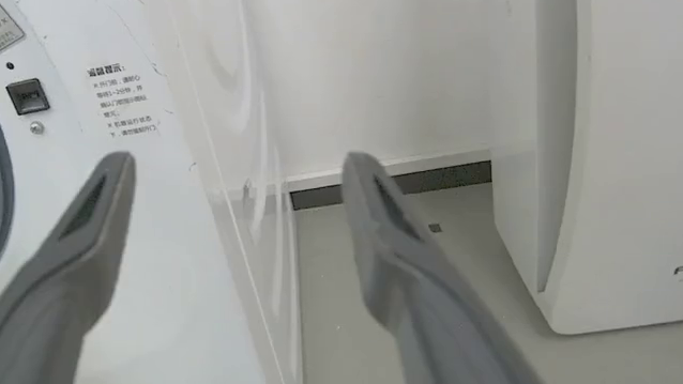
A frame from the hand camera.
Find the distance between the point at (499,247) and the camera. Answer: 83.8 cm
What's the straight distance from the point at (269,188) over to the point at (415,57)? Answer: 32.9 cm
Guess how far the point at (643,313) is from the lens. Answer: 67.5 cm
How far is the point at (406,144) beyond the point at (409,337) as seen from the camera? Answer: 82.6 cm
From where the camera stands, is the point at (448,173) or the point at (415,57) closer? Answer: the point at (415,57)
Camera-to-point at (269,188) range? Answer: 65.8 cm
Using depth, how far is the point at (448,173) from the point at (409,337)? Answer: 88.0 cm
Q: distance between the point at (406,144) and the point at (499,247)? Answer: 21.0 cm
